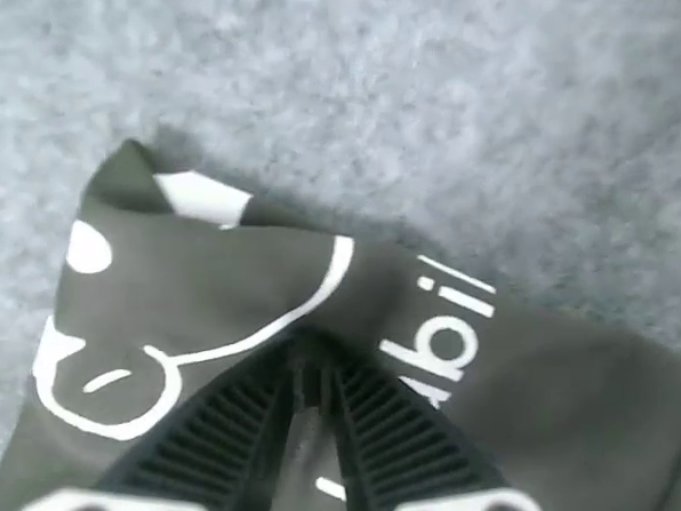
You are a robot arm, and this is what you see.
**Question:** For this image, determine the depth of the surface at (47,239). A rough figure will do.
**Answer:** 5 inches

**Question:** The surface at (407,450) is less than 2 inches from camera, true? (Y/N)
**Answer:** N

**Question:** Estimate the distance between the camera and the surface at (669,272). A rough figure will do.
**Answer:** 5 inches

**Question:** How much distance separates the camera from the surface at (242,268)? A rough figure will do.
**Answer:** 5 inches

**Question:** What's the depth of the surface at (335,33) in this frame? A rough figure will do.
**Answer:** 4 inches

